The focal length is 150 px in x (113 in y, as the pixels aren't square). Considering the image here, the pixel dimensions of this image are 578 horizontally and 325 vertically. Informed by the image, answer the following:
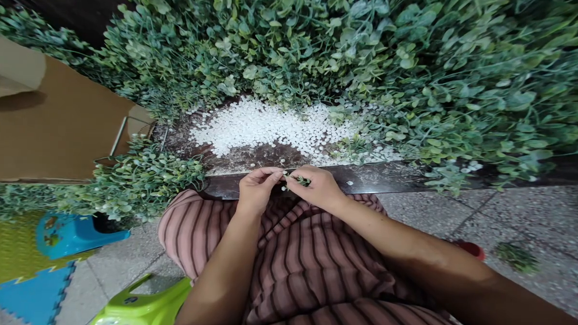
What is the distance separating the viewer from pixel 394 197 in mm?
595

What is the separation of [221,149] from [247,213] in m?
0.215

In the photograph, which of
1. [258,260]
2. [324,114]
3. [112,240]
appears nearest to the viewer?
[258,260]

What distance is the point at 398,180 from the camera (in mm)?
281

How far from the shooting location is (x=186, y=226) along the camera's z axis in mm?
255

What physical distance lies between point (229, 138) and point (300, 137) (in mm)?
169

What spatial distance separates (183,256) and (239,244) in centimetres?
12.3

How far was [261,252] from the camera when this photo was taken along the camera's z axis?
27.8 centimetres

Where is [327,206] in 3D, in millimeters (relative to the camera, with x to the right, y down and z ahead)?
(57, 89, 238)

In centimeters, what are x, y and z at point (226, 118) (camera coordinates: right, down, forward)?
(-16.1, -14.9, 37.3)

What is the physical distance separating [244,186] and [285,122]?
0.201 m

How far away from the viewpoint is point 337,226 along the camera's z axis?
1.073ft

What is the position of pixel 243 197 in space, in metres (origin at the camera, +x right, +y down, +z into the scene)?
(-0.075, 0.077, 0.246)

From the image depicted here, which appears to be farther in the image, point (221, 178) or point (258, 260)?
point (221, 178)

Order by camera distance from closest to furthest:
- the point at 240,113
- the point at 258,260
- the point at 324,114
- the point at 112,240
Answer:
the point at 258,260, the point at 324,114, the point at 240,113, the point at 112,240

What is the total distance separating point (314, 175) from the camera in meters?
0.241

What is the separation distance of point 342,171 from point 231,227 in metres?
0.230

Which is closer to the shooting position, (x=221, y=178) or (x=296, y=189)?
(x=296, y=189)

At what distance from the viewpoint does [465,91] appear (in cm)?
19.1

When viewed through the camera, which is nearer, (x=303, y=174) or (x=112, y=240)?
(x=303, y=174)

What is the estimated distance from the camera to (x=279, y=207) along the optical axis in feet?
1.392

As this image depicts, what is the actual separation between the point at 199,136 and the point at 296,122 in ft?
0.831

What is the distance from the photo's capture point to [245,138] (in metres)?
0.346
